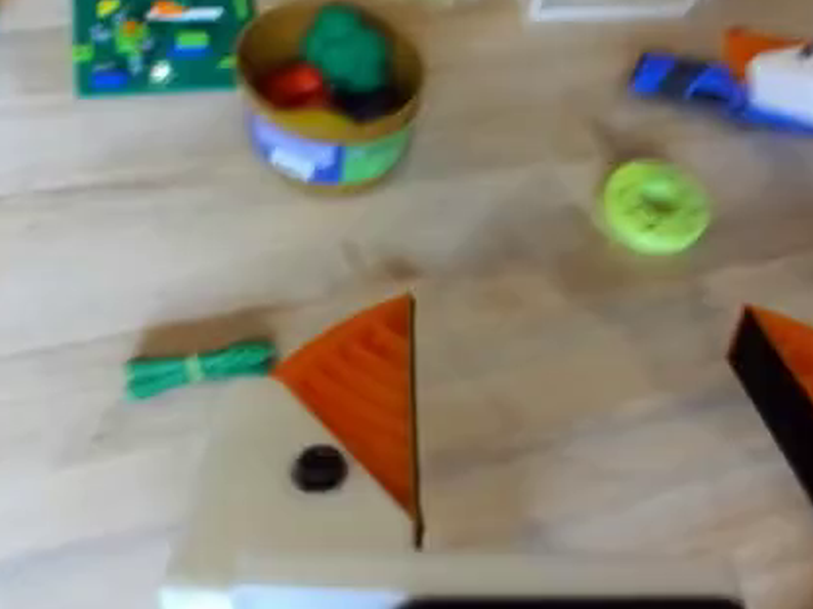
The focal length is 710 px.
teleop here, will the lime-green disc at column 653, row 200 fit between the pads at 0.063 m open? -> Nope.
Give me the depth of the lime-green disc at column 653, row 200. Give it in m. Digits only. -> 0.618
